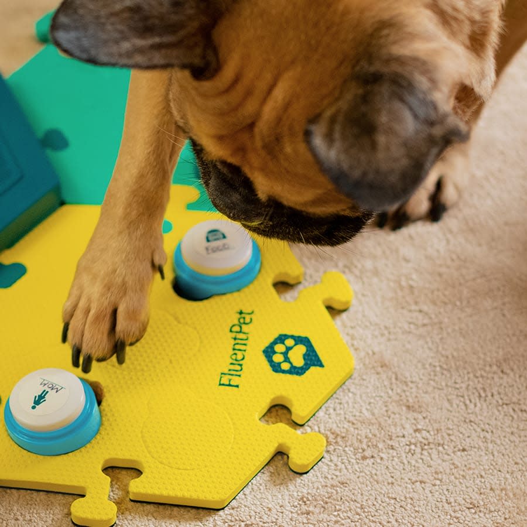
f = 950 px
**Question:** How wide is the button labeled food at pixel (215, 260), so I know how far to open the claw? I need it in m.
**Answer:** 0.049 m

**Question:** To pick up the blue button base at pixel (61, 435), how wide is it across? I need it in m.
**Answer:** 0.043 m

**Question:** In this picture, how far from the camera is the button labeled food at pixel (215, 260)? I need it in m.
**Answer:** 0.522 m

